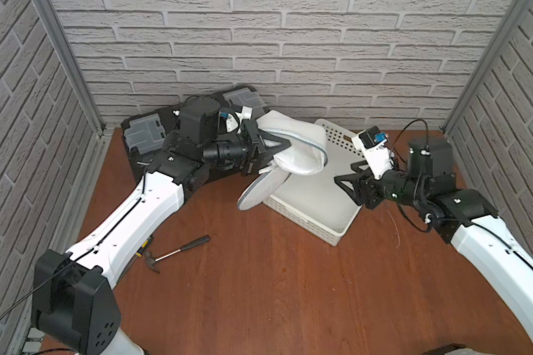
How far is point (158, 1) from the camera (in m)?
0.938
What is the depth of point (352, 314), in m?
0.855
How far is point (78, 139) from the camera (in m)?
1.144
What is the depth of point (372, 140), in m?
0.659
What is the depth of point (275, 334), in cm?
82.6
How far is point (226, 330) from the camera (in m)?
0.831
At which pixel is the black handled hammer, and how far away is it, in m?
(150, 258), 0.927 m
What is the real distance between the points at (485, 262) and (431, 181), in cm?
13.8
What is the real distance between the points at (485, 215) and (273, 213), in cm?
55.9
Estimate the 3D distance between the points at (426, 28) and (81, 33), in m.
0.936
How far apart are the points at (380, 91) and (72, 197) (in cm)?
100.6
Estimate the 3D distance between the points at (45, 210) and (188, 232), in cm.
38.0
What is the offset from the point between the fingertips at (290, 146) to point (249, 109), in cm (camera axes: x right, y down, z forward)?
-8.2, -7.6, 2.6
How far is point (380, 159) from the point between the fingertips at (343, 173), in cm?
11.8
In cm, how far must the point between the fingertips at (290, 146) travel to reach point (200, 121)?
21.7
